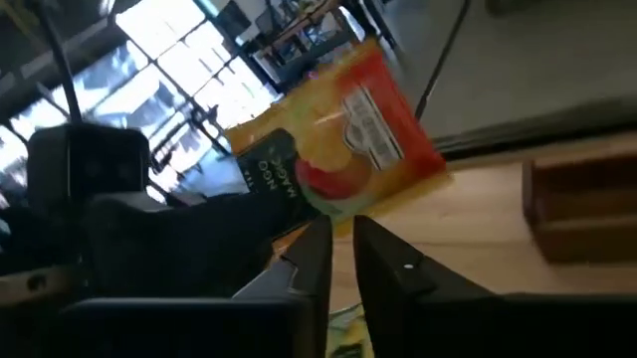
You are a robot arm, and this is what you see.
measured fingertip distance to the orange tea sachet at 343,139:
3cm.
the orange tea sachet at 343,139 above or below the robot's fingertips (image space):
Above.
